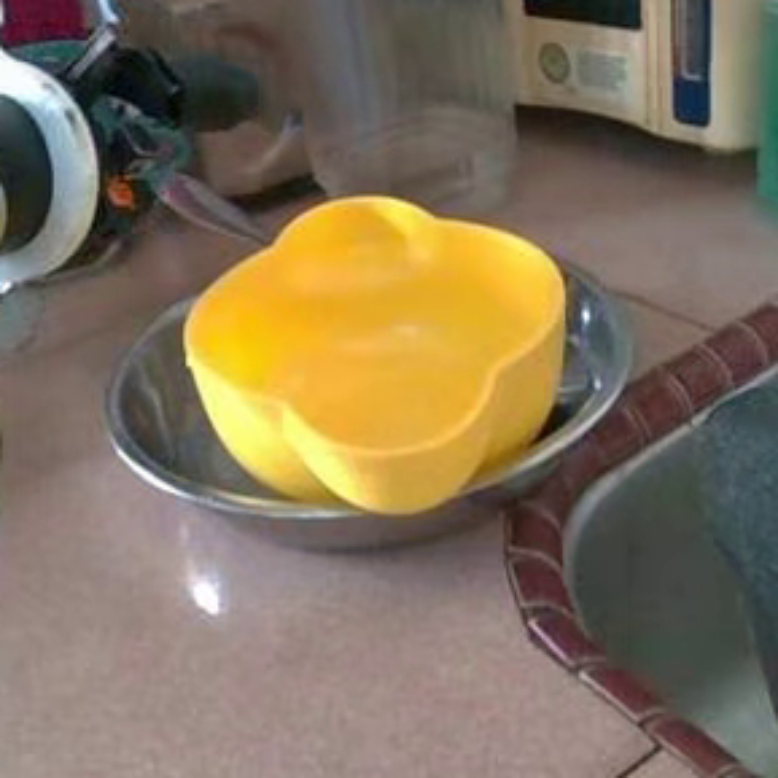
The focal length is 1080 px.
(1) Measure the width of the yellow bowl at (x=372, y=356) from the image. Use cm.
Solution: Approximately 10.9 centimeters.
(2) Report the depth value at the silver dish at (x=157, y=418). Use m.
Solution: It's roughly 0.360 meters from the lens.
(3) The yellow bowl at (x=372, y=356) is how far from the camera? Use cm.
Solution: Its depth is about 35.2 centimeters.
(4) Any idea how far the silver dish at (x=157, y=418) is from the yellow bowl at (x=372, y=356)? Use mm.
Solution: 74 millimeters or so.
